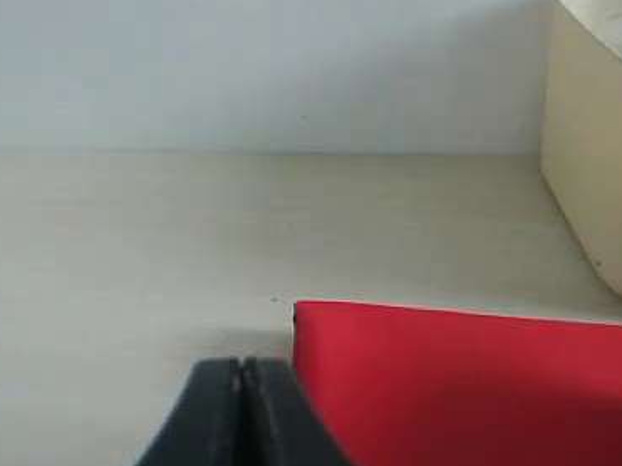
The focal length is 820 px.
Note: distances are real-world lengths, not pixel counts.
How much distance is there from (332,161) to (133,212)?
17.3 cm

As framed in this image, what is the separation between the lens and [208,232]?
57.3 cm

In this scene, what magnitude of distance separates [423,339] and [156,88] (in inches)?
13.15

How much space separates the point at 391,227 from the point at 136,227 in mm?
180

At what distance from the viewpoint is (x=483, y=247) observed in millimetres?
562

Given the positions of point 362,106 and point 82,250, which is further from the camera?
point 362,106

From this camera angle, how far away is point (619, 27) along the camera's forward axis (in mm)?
641

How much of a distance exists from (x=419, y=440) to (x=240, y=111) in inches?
14.16

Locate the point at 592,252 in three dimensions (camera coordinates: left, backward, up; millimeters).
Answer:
(-175, -537, -11)

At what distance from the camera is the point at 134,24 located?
0.635 meters

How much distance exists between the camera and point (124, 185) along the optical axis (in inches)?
25.02

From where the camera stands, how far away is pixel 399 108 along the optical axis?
0.671 metres

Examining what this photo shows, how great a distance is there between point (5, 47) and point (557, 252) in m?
0.445

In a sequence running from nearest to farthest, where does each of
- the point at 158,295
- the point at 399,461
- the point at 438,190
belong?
the point at 399,461 < the point at 158,295 < the point at 438,190

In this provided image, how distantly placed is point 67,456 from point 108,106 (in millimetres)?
357

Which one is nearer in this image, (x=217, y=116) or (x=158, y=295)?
(x=158, y=295)

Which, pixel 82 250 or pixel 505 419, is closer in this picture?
pixel 505 419

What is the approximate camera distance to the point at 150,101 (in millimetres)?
668

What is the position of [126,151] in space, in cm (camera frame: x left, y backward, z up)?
(15.7, -69.2, 6.9)

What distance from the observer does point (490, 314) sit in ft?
1.633

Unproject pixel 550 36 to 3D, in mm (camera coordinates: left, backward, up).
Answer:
(-181, -641, 150)

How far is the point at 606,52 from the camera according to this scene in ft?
1.667

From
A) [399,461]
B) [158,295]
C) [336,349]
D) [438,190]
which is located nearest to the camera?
[399,461]
